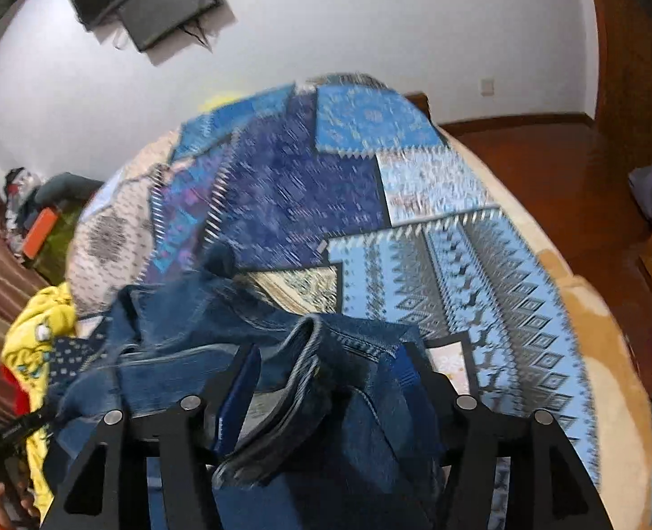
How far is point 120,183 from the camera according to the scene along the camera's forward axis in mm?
480

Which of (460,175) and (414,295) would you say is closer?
(414,295)

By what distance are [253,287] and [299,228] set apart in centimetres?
9.4

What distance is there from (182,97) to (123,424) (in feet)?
4.587

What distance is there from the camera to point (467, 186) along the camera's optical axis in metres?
0.292

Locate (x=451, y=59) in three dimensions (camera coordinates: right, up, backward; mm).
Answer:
(581, 967, -932)

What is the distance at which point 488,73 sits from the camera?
959mm

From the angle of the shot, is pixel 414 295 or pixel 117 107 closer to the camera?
pixel 414 295

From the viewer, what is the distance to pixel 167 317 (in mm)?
227

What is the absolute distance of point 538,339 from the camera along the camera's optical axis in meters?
0.147

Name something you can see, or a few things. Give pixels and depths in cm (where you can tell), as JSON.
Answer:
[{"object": "jacket", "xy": [177, 306], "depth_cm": 22.9}, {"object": "patchwork quilt", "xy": [424, 184], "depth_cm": 31.6}, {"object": "yellow garment", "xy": [42, 323]}, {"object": "dark screen", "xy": [154, 9]}, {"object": "wooden floor", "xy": [536, 161], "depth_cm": 97.4}]

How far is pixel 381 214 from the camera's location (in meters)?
0.308

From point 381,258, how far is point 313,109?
1.020ft

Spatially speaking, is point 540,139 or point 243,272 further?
point 540,139

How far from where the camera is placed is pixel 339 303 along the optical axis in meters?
0.244

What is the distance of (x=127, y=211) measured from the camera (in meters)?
0.439

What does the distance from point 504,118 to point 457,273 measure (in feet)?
4.966

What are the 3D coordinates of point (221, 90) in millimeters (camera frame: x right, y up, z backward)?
(-470, 796, -1018)
